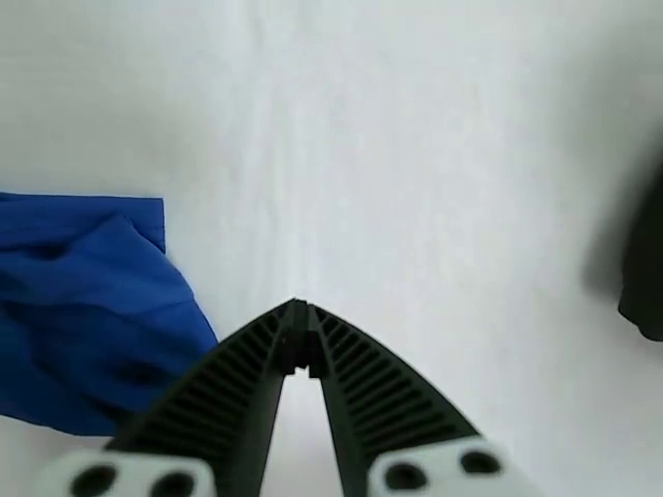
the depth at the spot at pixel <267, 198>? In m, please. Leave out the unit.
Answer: 0.196
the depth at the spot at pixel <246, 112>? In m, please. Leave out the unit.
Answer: 0.189
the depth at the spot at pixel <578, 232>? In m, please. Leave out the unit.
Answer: 0.191
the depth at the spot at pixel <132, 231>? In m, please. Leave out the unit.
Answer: 0.188
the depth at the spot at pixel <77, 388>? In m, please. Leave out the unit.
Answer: 0.203
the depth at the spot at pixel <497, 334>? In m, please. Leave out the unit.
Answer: 0.203
